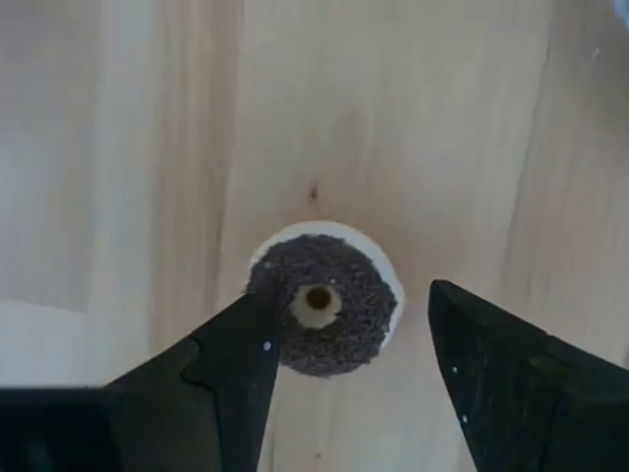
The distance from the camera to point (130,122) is 13.4 cm.
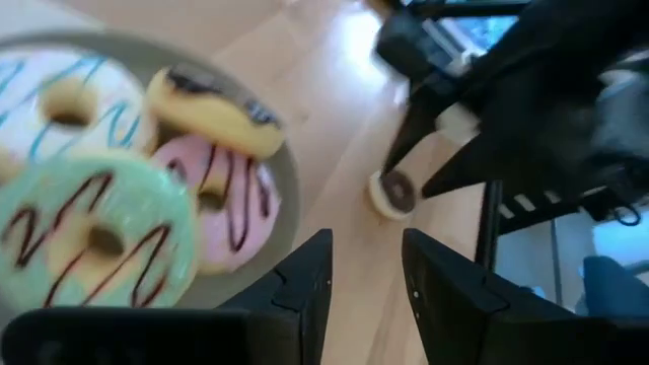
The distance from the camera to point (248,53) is 30.1 cm.
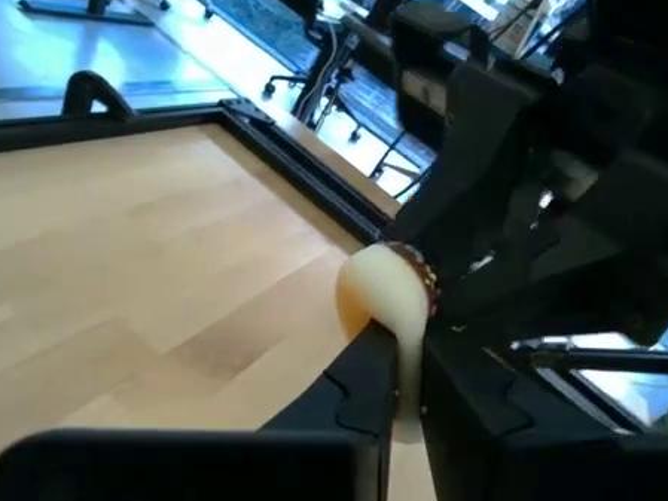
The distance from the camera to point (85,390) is 31.4 cm.
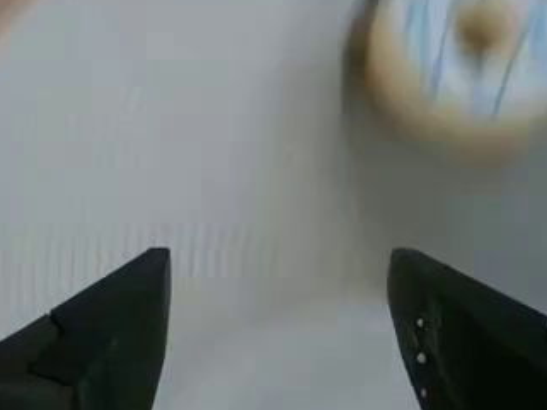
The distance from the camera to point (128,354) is 6.5 cm.
